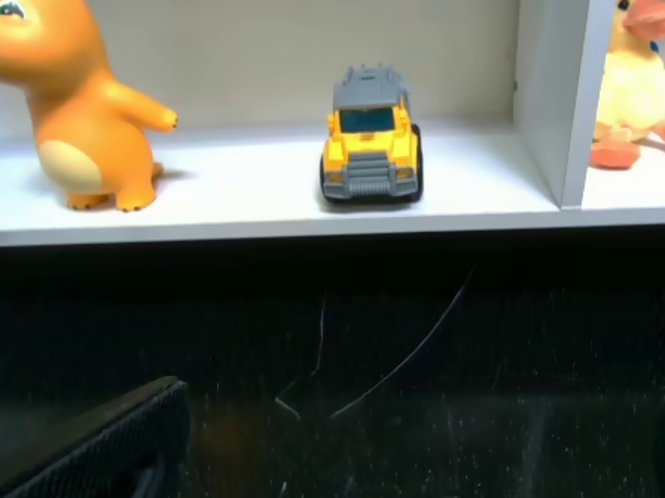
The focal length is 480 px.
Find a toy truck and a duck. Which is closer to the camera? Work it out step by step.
Toy truck: at (371, 162), depth ≈ 27.4 cm
Duck: at (635, 81), depth ≈ 32.5 cm
Comparison: 27.4 < 32.5
Closer to the camera: toy truck
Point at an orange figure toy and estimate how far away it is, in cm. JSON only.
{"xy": [30, 39], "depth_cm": 24.7}
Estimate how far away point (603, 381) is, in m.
0.297
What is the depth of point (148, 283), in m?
0.417
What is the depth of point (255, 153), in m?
0.392
